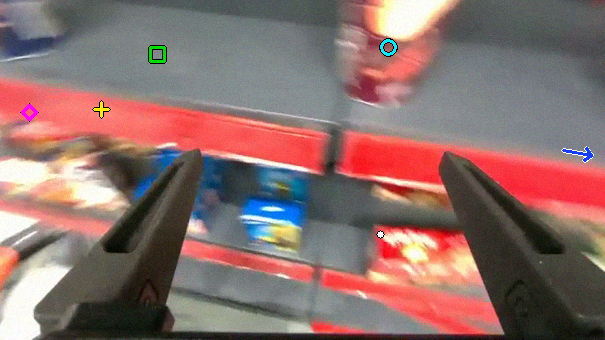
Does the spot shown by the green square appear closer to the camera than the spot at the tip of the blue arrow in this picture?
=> no
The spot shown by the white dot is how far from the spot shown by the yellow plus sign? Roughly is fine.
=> ~429 millimetres
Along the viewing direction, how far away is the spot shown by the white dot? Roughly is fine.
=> ~518 millimetres
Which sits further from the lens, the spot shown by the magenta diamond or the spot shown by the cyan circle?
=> the spot shown by the magenta diamond
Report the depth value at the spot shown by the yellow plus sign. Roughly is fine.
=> ~288 millimetres
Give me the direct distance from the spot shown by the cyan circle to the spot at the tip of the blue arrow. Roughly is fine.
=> ~179 millimetres
